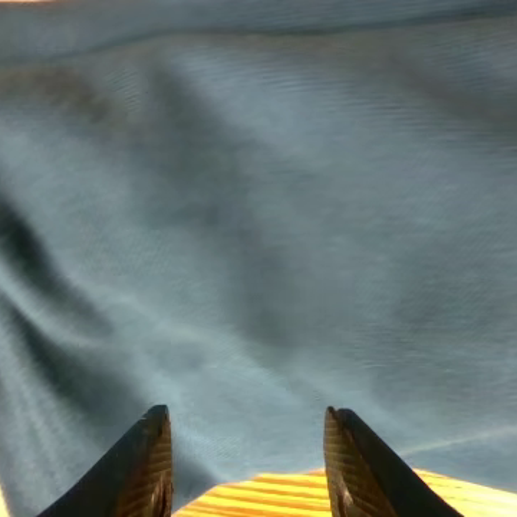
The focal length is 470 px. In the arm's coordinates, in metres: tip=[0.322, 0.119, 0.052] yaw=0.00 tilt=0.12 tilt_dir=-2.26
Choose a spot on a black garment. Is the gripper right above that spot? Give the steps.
Black garment: pixel (249, 213)
Spot straight below the gripper: (273, 278)
Error right in the image ≈ -0.008 m
Error up in the image ≈ 0.020 m
Image right, in the arm's axes = (cos(yaw), sin(yaw)) = (cos(0.00), sin(0.00)) = (1.000, 0.000)
Image up, in the arm's axes = (-sin(yaw), cos(yaw)) = (0.000, 1.000)
Move = error right × image right + error up × image up = -0.008 × (1.000, 0.000) + 0.020 × (0.000, 1.000) = (-0.008, 0.020) m
Target = tip + move = (0.322, 0.119) + (-0.008, 0.020) = (0.314, 0.139) m
Distance to move = √((-0.008)² + 0.020²) = 0.022 m
Lined up (within 0.02 m)? 0.022 ≥ 0.02, so no
